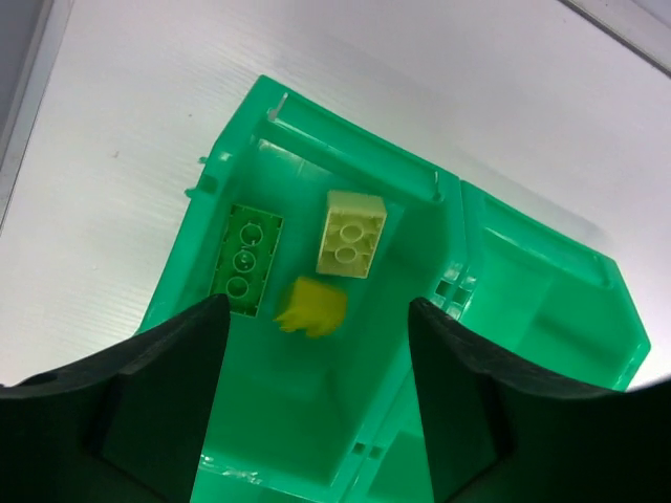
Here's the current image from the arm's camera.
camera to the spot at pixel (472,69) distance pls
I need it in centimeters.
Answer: approx. 24.2 centimeters
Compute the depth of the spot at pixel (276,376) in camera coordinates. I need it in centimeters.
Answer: approx. 26.7 centimeters
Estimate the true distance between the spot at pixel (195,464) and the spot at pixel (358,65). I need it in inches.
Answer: approx. 8.4 inches
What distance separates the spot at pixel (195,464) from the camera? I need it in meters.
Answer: approx. 0.116 meters
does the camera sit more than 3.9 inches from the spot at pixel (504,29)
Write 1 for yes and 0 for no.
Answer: 1
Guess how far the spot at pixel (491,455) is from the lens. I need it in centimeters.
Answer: approx. 7.1 centimeters
